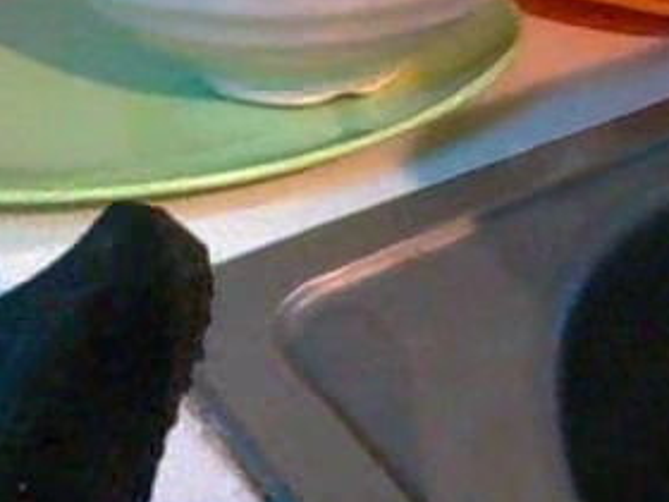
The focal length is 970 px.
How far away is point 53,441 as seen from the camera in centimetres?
7.2

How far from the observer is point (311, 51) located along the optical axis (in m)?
0.241

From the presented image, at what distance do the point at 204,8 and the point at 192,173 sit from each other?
40mm

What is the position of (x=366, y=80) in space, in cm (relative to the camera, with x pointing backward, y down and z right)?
(-26.6, -4.8, 0.9)

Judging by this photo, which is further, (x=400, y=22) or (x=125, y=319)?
(x=400, y=22)

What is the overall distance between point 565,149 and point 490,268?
59 millimetres

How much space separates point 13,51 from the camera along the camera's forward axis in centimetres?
31.8

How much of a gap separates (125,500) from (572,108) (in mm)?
230

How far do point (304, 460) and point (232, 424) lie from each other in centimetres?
1.7

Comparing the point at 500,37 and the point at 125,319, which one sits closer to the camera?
the point at 125,319

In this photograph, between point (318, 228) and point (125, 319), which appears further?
point (318, 228)

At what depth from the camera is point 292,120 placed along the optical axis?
0.870 feet

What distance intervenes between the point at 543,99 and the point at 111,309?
0.227 meters

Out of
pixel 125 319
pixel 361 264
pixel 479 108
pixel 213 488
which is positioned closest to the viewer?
pixel 125 319

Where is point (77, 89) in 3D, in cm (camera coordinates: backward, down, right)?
(-29.3, -4.8, -7.5)

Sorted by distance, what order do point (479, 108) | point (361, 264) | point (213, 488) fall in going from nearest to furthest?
point (213, 488) < point (361, 264) < point (479, 108)

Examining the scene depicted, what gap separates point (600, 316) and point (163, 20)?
0.130m

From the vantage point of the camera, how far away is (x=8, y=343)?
0.077 m

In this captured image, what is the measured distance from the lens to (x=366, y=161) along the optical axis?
0.855ft

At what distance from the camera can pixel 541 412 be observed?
19.1 centimetres

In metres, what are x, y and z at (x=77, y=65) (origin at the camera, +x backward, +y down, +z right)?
(-0.308, -0.058, -0.079)

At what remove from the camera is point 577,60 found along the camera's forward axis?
30.8 centimetres

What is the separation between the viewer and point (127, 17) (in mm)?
248
